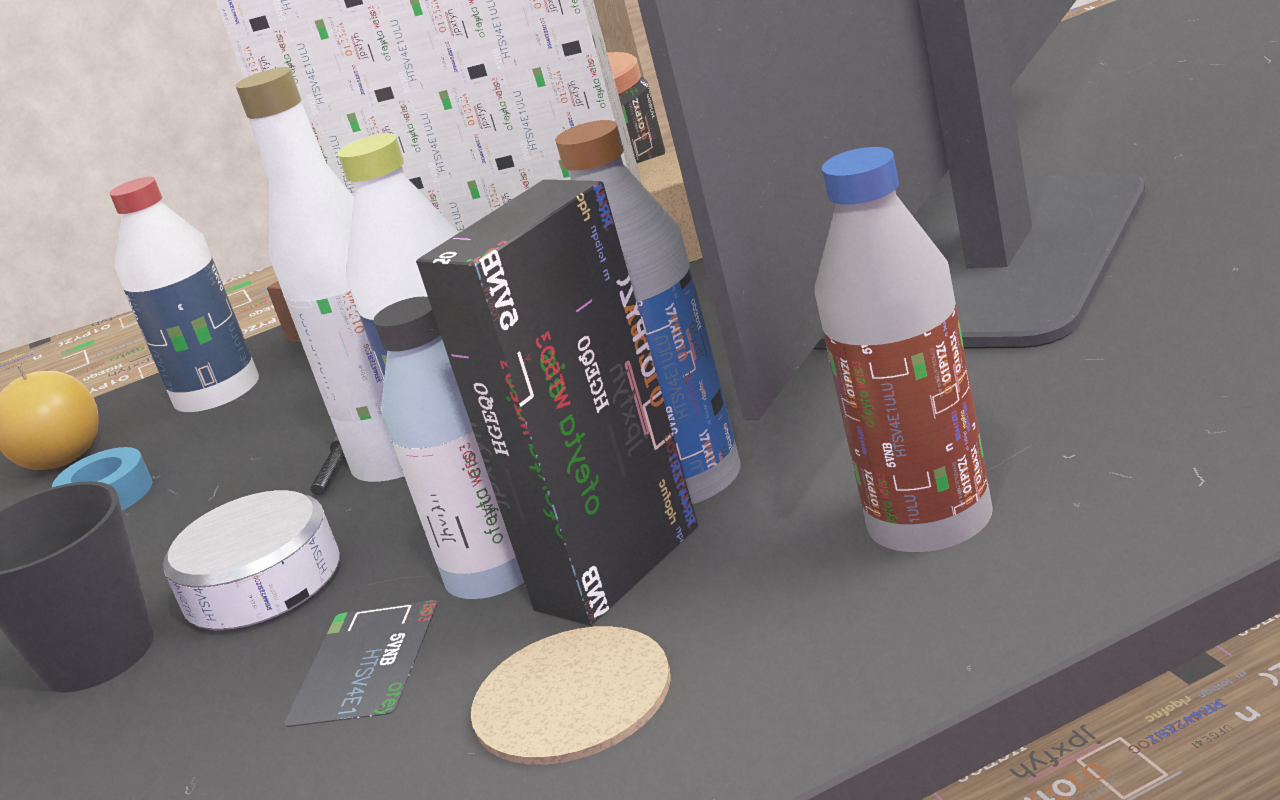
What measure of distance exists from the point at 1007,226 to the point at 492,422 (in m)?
0.380

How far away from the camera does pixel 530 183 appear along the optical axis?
0.942m

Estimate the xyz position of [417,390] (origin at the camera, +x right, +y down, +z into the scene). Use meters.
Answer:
(-0.102, -0.004, 0.746)

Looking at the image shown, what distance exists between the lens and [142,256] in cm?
104.3

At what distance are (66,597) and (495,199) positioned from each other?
1.081 feet

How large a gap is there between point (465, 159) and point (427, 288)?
260 mm

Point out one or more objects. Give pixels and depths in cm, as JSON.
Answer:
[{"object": "bolt", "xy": [328, 468], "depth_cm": 94.0}, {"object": "bottle", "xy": [179, 301], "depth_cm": 105.5}]

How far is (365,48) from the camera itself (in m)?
0.908

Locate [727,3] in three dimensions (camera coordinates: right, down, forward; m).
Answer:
(0.037, -0.169, 0.697)

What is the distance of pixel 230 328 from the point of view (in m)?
1.085

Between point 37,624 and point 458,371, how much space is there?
252 mm

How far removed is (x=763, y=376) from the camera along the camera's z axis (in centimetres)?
73.1

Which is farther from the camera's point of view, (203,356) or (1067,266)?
(203,356)

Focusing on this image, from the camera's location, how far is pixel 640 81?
3.763 ft

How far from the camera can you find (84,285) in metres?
3.238

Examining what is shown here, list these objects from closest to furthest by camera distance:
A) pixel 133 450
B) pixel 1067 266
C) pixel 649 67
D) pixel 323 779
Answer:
pixel 323 779 → pixel 1067 266 → pixel 133 450 → pixel 649 67

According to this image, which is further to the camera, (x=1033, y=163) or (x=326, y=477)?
(x=1033, y=163)

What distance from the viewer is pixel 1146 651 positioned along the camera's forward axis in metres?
0.654
